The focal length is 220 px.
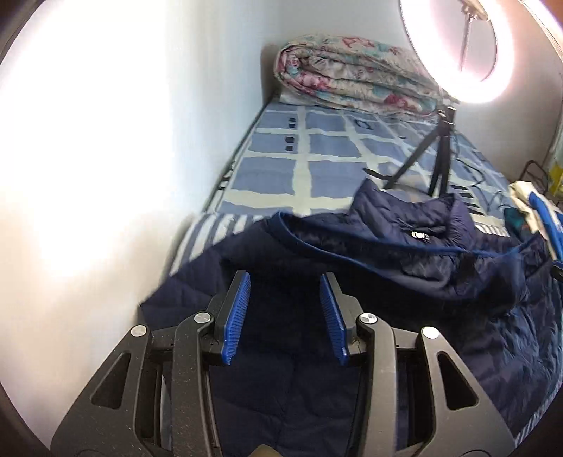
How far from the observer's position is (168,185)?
0.240m

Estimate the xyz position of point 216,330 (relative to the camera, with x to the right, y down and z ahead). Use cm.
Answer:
(-2.3, 3.8, 7.0)

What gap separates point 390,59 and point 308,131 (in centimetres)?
47.2

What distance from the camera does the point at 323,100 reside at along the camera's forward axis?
2.277 feet

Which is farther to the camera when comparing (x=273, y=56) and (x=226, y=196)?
(x=273, y=56)

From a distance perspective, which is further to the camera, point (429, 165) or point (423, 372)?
point (429, 165)

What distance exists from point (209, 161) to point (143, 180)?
18.0cm

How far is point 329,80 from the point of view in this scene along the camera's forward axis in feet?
2.097

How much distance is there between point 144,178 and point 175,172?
0.214 ft

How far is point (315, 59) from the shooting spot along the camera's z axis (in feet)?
1.914

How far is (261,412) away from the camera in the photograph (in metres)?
0.125

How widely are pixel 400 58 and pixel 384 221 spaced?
0.753 m

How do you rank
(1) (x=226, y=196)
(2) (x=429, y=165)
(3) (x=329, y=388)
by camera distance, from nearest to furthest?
1. (3) (x=329, y=388)
2. (1) (x=226, y=196)
3. (2) (x=429, y=165)

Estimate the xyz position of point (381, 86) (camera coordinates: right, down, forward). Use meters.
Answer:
(0.386, -0.531, 0.648)

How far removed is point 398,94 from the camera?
0.658 m

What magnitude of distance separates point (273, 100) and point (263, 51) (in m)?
0.220

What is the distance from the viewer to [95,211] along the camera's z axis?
127 mm

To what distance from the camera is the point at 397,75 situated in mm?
595

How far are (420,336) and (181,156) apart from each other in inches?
11.95

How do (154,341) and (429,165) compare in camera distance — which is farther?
(429,165)

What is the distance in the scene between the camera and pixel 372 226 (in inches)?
9.52

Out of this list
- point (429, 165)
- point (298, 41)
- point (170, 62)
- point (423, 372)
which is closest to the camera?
point (423, 372)

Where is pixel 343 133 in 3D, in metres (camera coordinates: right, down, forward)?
(0.173, -0.252, 0.548)
